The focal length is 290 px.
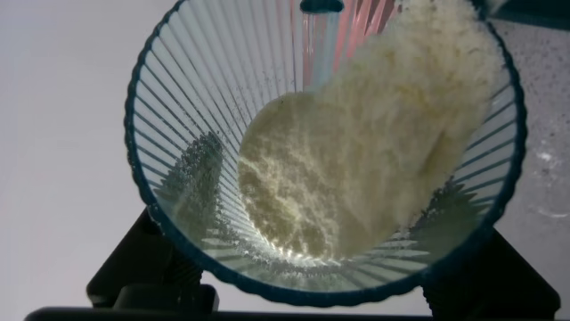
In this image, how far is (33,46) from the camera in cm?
33.9

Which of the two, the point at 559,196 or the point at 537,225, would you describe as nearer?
the point at 559,196

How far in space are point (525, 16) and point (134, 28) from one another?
34.6 centimetres

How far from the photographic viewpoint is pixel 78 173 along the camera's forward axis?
1.296 feet

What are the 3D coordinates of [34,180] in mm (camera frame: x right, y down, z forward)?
(-339, 29, 393)

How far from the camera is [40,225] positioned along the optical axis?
415 millimetres

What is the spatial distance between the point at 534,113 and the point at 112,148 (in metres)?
0.469

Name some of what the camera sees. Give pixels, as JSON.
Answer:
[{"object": "ribbed pale green-blue cup", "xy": [197, 116]}]

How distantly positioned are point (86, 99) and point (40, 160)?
0.115 m

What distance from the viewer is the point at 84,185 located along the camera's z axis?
1.316 feet

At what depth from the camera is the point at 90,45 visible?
1.096 feet

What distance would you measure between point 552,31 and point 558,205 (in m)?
0.199

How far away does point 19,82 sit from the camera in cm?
35.1

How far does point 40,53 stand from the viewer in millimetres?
340

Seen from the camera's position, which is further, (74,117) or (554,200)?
(74,117)

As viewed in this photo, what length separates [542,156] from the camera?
27.2 centimetres

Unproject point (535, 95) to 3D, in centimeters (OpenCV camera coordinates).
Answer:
(21.1, -5.2, 23.5)
